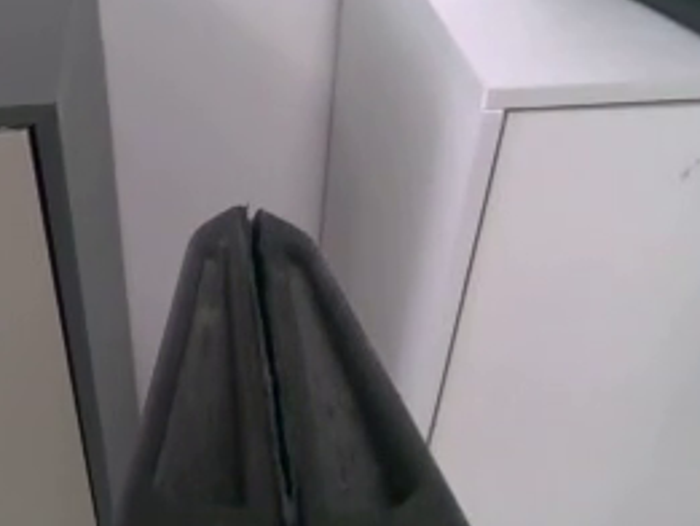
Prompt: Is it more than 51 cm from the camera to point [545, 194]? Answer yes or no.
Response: no

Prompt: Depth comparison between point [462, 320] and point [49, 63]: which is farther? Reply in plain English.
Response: As for point [462, 320] and point [49, 63], the farther away is point [462, 320].

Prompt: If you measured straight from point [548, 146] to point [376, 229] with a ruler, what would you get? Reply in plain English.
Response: The distance from point [548, 146] to point [376, 229] is 16.8 cm.

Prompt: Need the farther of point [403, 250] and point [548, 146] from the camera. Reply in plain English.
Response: Out of point [403, 250] and point [548, 146], the one further from the camera is point [403, 250].

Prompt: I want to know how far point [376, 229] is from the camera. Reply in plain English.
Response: The depth at point [376, 229] is 53.2 cm.

